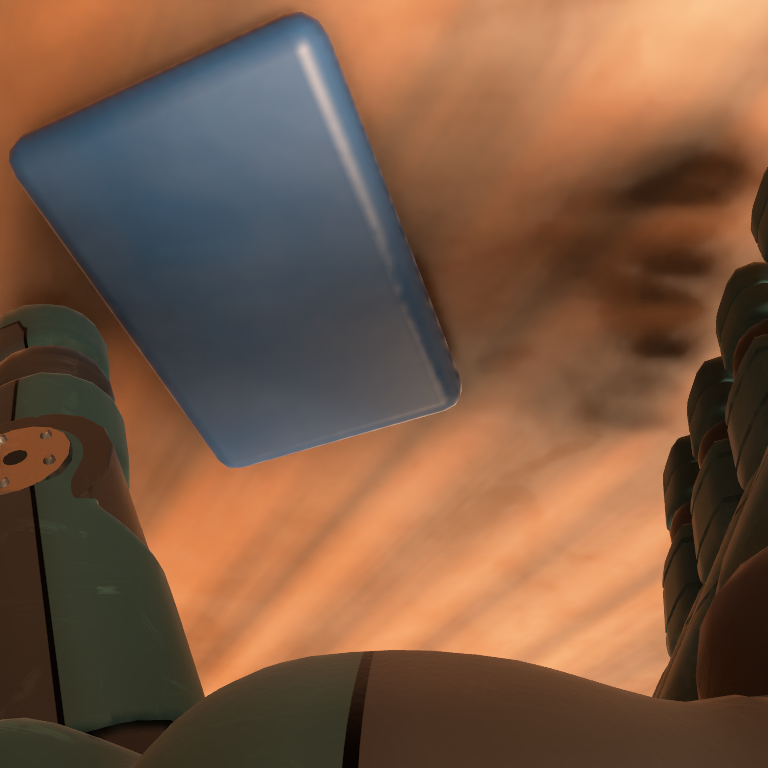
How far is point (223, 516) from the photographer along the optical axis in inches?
10.00

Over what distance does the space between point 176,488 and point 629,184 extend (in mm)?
191

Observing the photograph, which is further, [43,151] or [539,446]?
[539,446]

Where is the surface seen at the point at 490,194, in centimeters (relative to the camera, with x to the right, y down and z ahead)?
(3.0, -5.3, 17.5)

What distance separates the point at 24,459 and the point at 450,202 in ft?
0.404

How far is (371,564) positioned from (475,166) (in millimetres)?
170

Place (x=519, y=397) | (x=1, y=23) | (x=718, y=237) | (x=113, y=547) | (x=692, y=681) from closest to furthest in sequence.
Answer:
(x=692, y=681) → (x=113, y=547) → (x=1, y=23) → (x=718, y=237) → (x=519, y=397)

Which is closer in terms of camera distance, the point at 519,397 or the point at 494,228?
the point at 494,228

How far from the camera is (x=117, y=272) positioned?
0.174 metres

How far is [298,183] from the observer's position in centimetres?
15.9

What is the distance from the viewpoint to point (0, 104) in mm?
165

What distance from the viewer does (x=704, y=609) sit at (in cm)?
7.9

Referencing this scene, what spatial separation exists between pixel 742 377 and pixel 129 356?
0.584 ft

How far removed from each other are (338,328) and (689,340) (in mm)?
112

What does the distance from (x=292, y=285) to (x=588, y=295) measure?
0.090 meters

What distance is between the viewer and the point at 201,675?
32.4 centimetres

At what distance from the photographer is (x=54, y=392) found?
0.436 ft

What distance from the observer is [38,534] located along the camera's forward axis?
98 mm

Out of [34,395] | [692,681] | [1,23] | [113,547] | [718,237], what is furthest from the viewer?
[718,237]

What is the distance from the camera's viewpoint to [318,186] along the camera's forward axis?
0.521 feet

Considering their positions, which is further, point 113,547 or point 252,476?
point 252,476

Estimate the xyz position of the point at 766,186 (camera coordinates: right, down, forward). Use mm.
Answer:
(86, -44, 142)

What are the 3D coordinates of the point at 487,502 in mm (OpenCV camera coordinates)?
(40, 46, 245)
